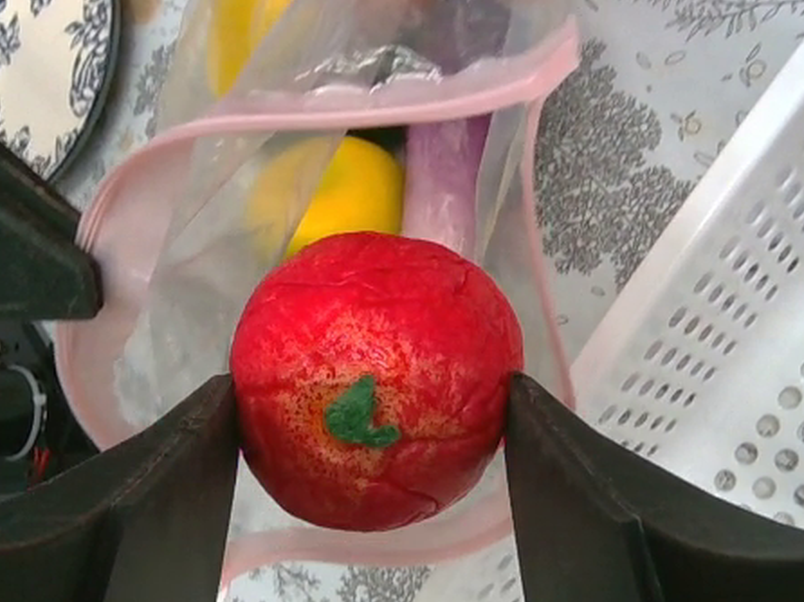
On the image's horizontal axis, does the red apple fall left or right of the white perforated basket at (774, 357)?
left
Is the white perforated basket at (774, 357) a place that the red apple reaches by moving closer to the camera or farther from the camera?
farther
Robot gripper fingers open to 20 mm: is the red apple narrow enough to fit between them?
nope
